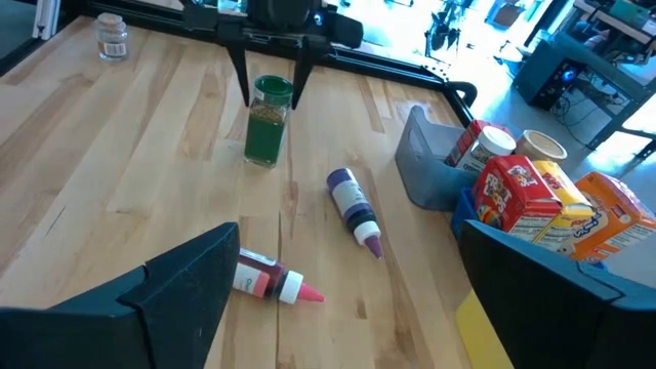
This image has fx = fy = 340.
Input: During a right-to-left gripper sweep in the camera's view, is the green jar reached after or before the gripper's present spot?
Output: After.
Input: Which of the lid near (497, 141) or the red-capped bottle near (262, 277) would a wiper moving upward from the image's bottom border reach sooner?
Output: The red-capped bottle.
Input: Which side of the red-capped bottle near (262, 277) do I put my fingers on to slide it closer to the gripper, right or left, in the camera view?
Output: Left.
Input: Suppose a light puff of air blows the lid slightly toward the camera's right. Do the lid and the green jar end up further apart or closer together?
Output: Further apart.
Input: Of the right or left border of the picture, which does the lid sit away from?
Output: Left.
